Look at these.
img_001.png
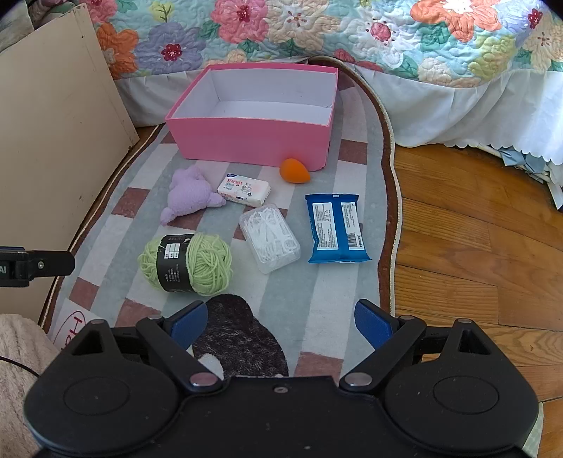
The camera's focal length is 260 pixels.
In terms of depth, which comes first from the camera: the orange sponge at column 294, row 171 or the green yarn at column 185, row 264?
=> the green yarn
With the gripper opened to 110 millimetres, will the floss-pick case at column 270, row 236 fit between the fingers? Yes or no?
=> yes
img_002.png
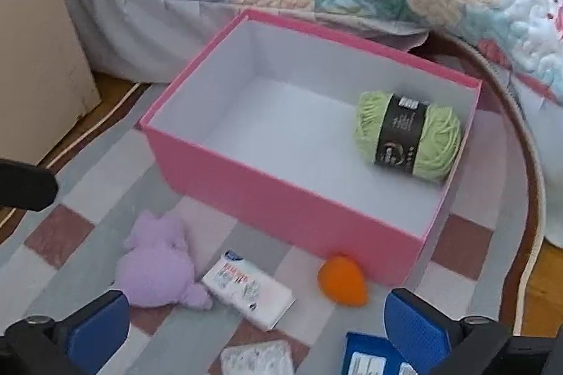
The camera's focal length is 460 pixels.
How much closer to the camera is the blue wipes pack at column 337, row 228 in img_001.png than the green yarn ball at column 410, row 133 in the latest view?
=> 80 millimetres
